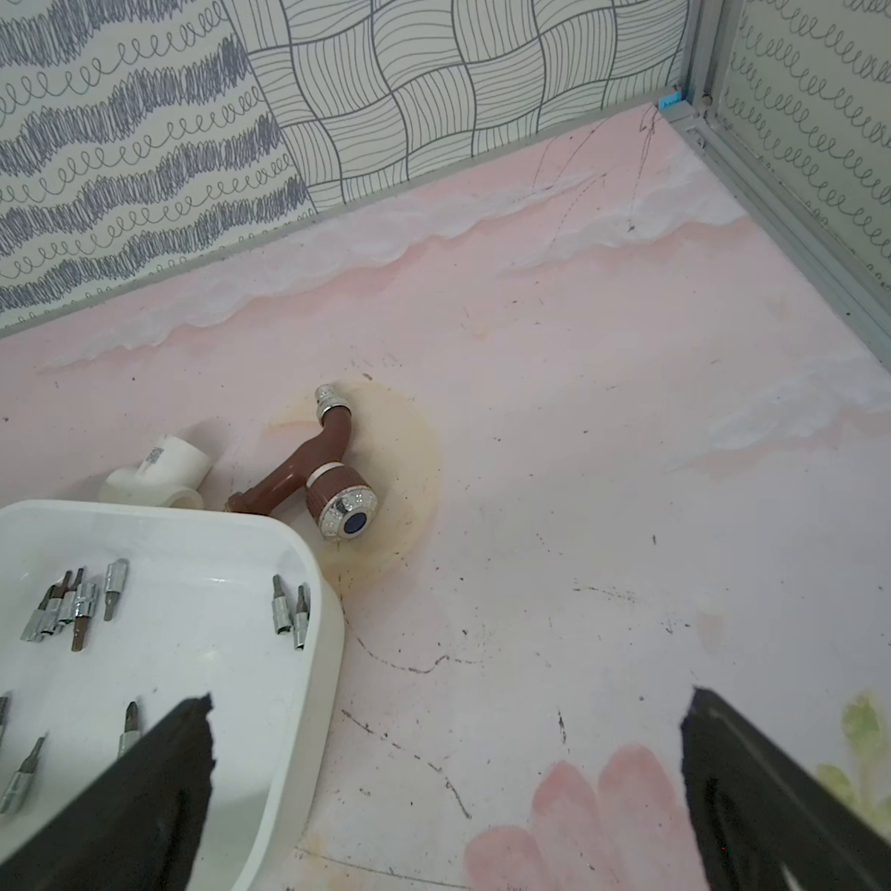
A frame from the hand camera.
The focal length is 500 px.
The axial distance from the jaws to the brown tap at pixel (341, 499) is 18.0 cm.
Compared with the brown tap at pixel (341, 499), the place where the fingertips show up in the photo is lower.
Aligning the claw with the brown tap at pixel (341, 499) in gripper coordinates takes 6.0 cm to the left and 7.2 cm down.
